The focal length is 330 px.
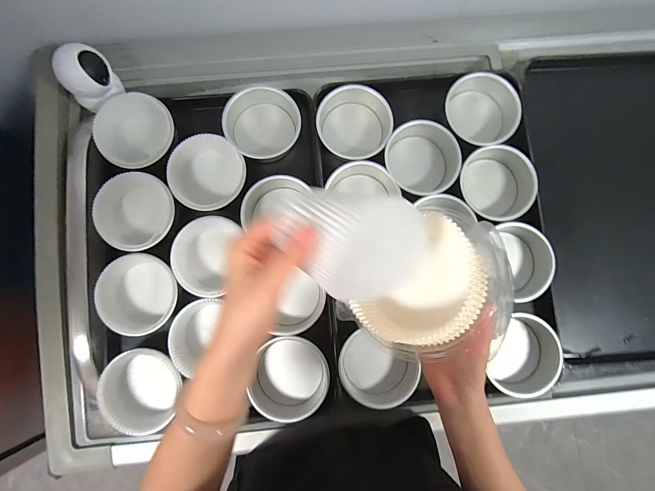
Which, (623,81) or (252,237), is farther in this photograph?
(623,81)

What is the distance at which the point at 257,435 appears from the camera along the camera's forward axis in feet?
1.925

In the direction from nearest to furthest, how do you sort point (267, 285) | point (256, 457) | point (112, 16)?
point (267, 285) < point (256, 457) < point (112, 16)

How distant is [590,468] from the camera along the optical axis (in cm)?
129.8

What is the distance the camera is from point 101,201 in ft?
1.876

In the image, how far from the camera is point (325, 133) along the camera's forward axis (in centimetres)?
63.8

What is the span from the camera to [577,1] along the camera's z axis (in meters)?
1.049

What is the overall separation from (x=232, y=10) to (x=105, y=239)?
3.279 feet

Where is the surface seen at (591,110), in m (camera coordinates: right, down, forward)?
(0.584, -0.298, 0.727)

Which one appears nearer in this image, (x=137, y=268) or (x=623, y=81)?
(x=137, y=268)

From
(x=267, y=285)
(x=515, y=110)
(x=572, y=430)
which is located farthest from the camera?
(x=572, y=430)

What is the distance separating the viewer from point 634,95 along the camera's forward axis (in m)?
0.694

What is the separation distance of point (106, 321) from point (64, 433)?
21.6cm

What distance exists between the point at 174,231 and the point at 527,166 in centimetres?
64.4

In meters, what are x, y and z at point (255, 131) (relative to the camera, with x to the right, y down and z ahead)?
(-0.140, -0.220, 0.635)

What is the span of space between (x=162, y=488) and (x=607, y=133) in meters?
0.961

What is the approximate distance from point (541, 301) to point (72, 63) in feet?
3.015

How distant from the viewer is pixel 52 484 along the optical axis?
48.85 inches

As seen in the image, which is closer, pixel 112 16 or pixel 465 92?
pixel 465 92

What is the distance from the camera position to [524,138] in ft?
2.016

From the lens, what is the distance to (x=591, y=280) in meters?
0.653

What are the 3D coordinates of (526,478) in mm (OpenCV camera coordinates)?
(791, 929, 1308)

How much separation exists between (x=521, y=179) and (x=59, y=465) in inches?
38.29
